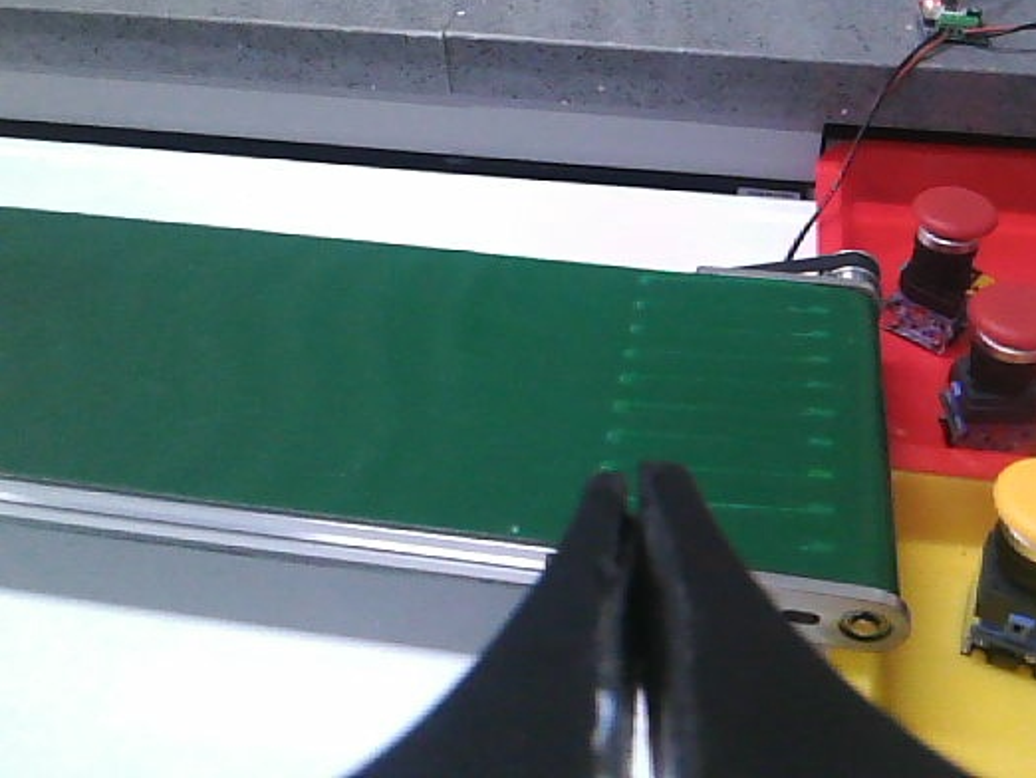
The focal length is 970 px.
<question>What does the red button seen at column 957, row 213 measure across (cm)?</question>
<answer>3.6</answer>
